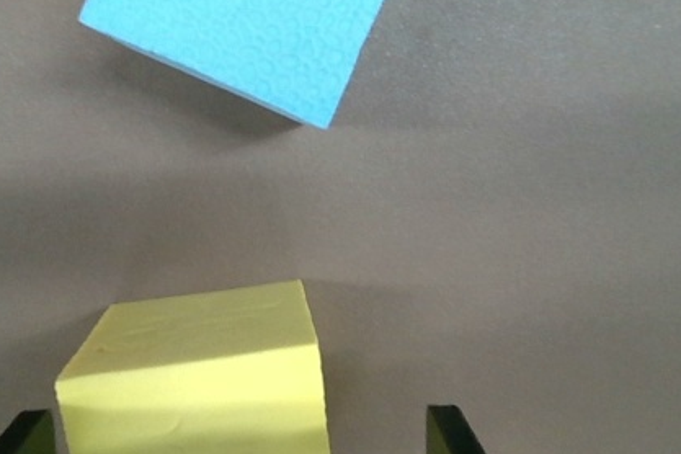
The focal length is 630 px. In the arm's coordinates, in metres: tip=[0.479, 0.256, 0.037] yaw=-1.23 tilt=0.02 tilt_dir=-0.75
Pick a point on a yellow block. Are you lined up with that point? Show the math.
Yellow block: at (201, 449)
Going straight down, the gripper lands at: (241, 418)
Gap right in the picture ≈ -0.008 m
Gap up in the picture ≈ 0.003 m
Picture right, in the arm's axes = (cos(yaw), sin(yaw)) = (cos(-1.23), sin(-1.23)) = (0.334, -0.942)
Picture up, in the arm's axes = (-sin(yaw), cos(yaw)) = (0.942, 0.334)
Move = gap right × picture right + gap up × picture up = -0.008 × (0.334, -0.942) + 0.003 × (0.942, 0.334) = (0.000, 0.009) m
Goal = tip + move = (0.479, 0.256) + (0.000, 0.009) = (0.479, 0.265) m
Length of the move = √(0.000² + 0.009²) = 0.009 m
Lined up (within 0.02 m)? 0.009 < 0.02, so yes
